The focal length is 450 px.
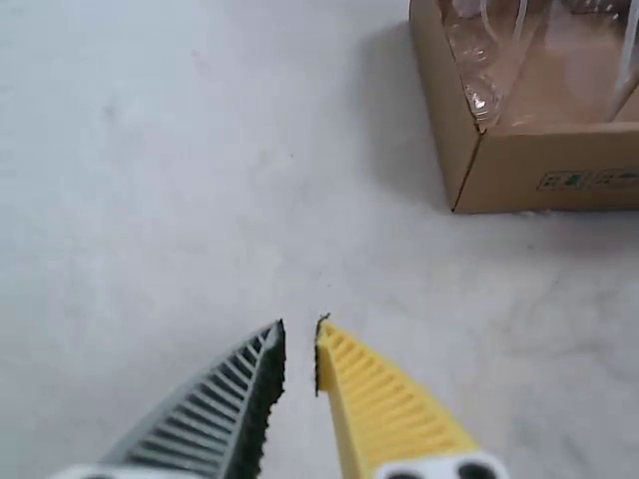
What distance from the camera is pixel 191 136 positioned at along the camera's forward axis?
0.824 ft

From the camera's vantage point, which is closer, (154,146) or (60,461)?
(60,461)

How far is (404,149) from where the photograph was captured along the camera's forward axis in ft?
0.776

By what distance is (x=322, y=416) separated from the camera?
17.0cm

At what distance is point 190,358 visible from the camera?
7.30 inches

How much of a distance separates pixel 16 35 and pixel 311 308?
29.2 cm

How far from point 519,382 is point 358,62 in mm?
199

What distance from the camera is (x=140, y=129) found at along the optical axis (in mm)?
256

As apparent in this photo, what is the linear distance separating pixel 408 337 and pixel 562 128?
102 mm

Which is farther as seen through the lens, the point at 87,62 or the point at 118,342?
the point at 87,62

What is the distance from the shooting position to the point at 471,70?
25.1cm

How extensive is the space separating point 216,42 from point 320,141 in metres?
0.112

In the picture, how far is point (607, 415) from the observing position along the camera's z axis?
6.45 inches

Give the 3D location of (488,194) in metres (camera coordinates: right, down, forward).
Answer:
(0.075, -0.021, 0.202)

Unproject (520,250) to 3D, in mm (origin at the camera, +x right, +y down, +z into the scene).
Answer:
(89, 4, 200)

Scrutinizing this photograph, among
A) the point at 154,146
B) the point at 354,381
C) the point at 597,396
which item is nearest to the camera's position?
the point at 354,381

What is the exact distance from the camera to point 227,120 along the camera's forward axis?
256 mm

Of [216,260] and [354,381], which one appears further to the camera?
[216,260]

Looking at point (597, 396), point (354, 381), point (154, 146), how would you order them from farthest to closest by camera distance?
point (154, 146) > point (597, 396) > point (354, 381)

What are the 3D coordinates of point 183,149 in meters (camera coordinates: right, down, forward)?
(-0.075, -0.050, 0.247)

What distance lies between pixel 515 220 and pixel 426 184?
44mm

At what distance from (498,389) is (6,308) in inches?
8.36

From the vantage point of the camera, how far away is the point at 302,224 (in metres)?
0.217
